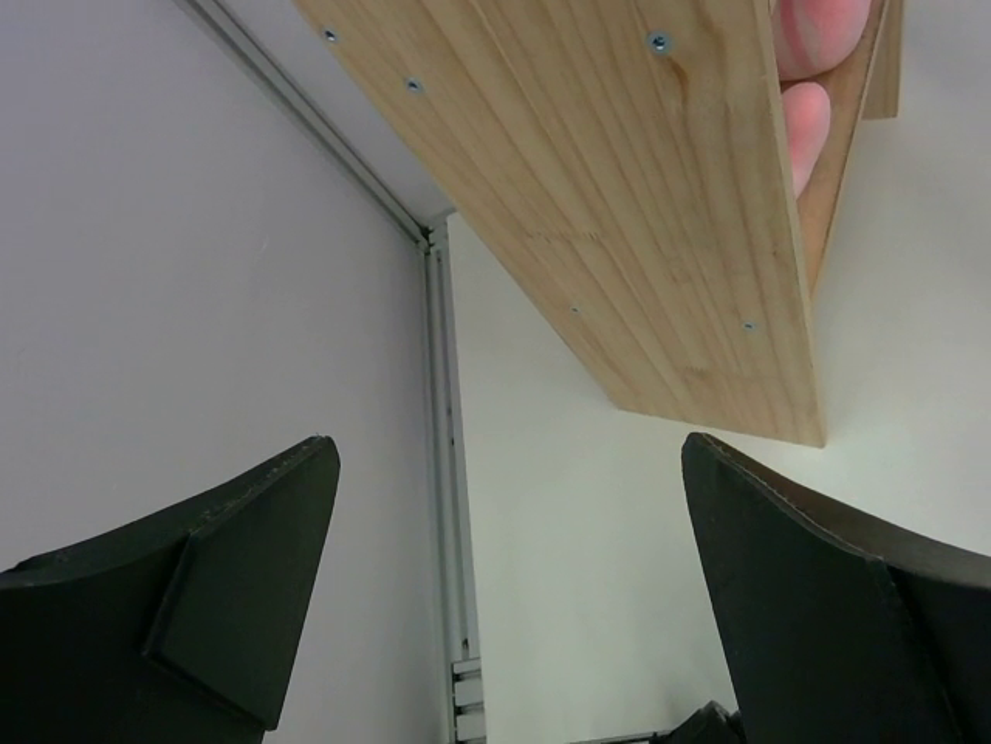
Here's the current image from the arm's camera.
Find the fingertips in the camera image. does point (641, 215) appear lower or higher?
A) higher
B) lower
A)
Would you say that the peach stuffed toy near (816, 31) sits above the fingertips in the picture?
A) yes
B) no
A)
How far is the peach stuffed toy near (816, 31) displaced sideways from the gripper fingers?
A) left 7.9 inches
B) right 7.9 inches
B)
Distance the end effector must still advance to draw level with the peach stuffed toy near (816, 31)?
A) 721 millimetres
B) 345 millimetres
B)
